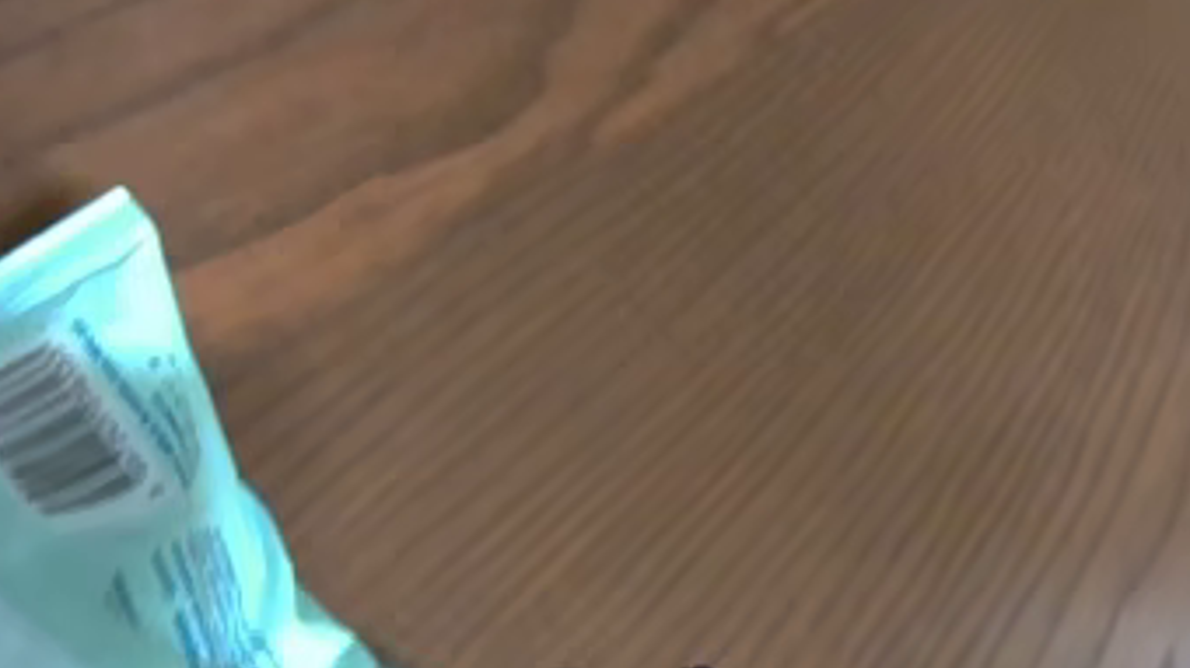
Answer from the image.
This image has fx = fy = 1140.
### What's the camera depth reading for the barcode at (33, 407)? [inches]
About 5.4 inches

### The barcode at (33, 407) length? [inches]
About 0.8 inches

